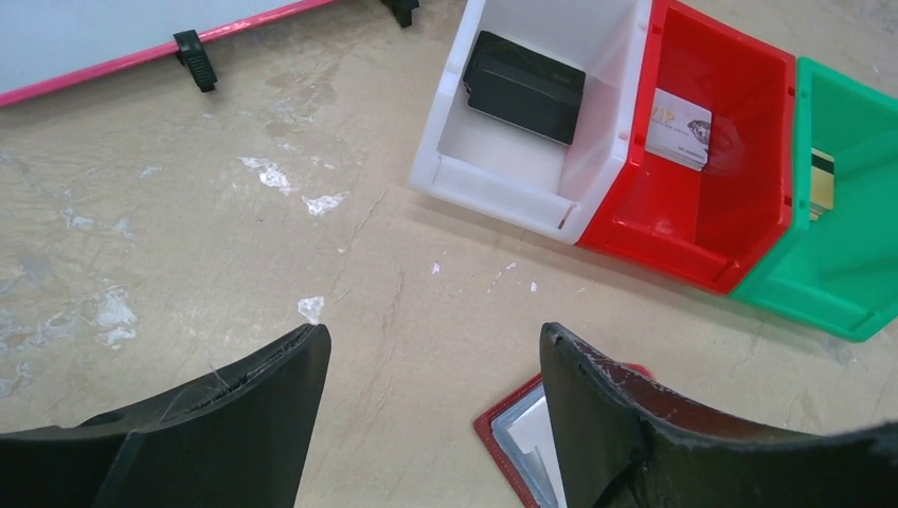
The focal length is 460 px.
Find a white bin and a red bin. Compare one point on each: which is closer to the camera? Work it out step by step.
White bin: pixel (516, 182), depth: about 29.2 cm
Red bin: pixel (694, 222), depth: about 36.9 cm
Depths: 29.2 < 36.9
Answer: white bin
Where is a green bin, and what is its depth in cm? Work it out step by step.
Position in the image: (824, 277)
Edges: (808, 324), (875, 91)
Size in the image = sqrt((875 - 808)^2 + (324 - 91)^2) = 242 px
Physical size: about 18.4 cm
Depth = focal length * physical size / size in the image = 460 * 18.4 / 242 = 35.0 cm
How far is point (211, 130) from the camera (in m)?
0.30
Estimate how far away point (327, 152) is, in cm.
31.4
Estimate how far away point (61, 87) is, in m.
0.27
